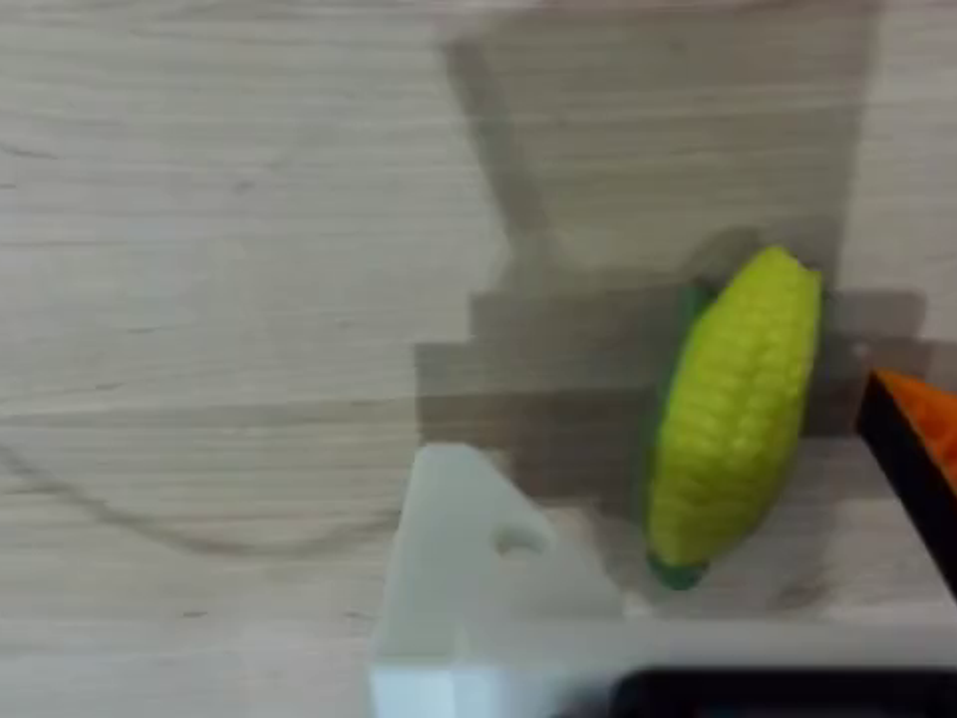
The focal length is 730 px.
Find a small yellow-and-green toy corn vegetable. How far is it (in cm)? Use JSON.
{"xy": [736, 415], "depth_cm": 16.4}
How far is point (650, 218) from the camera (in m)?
0.170
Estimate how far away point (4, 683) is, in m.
0.240
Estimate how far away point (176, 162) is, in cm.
15.8
